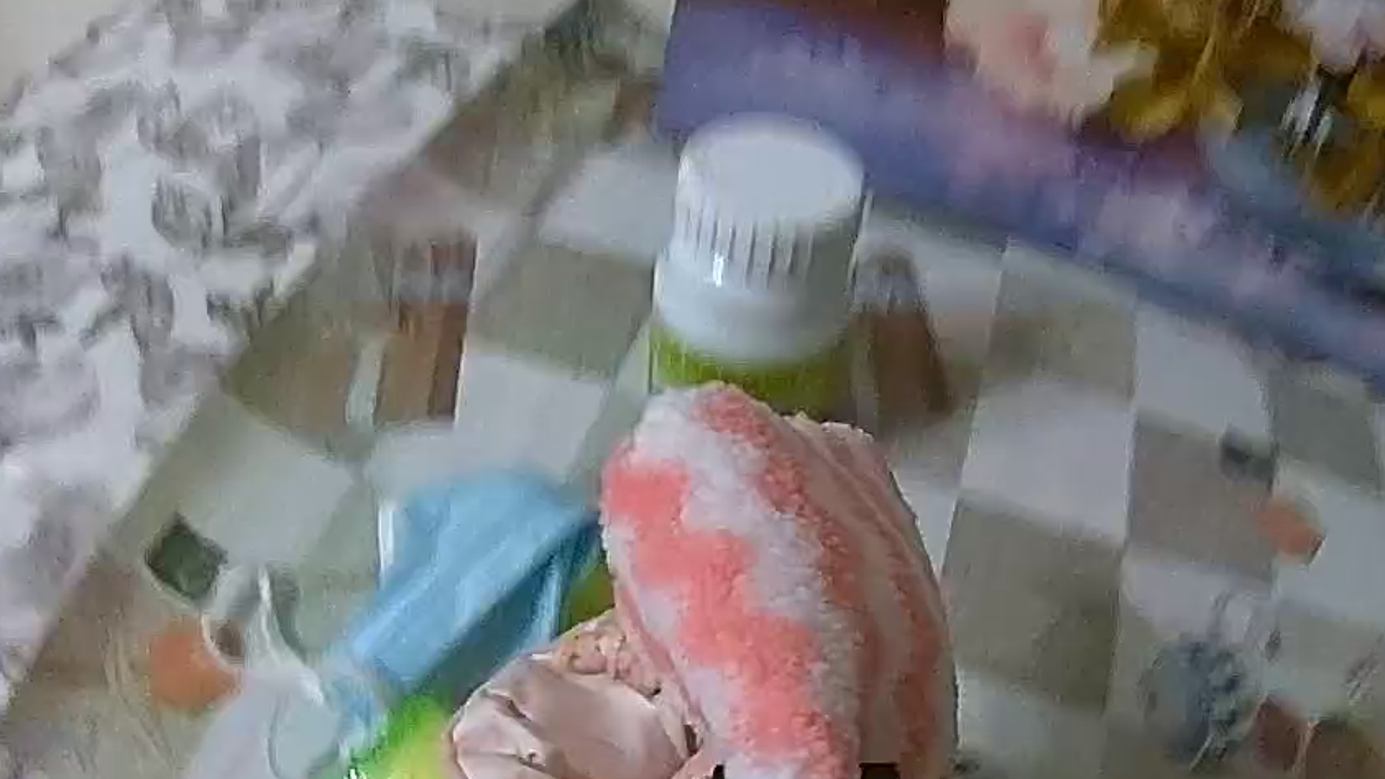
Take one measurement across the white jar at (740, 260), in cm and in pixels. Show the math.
Physical span ≈ 5.2 cm
Endpoints: (664, 253), (849, 270)
Apparent span = √((849 − 664)² + (270 − 253)²) = 186 px
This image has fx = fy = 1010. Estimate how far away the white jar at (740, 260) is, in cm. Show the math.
Distance from the camera = focal length × physical span / apparent span = 1010 × 5.2 / 186 = 28.2 cm
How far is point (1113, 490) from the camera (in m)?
0.355
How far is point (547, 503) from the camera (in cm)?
24.7
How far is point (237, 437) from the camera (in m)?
0.289
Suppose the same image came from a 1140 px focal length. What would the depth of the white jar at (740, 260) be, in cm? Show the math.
Distance from the camera = focal length × physical span / apparent span = 1140 × 5.2 / 186 = 31.9 cm
